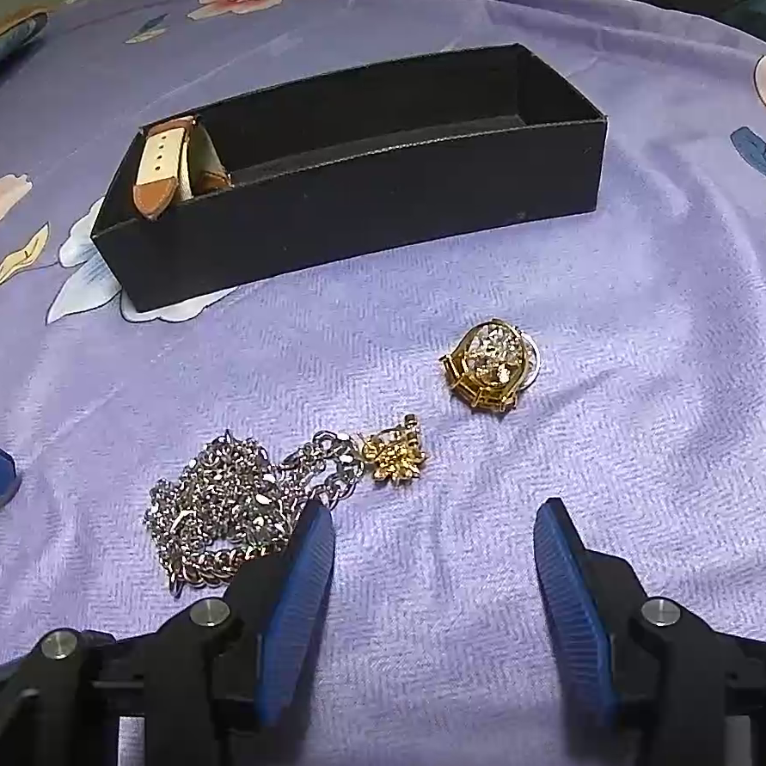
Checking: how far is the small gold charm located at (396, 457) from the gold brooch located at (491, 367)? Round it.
~0.04m.
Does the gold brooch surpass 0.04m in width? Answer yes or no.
No.
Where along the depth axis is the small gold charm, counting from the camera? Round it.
~0.14m.
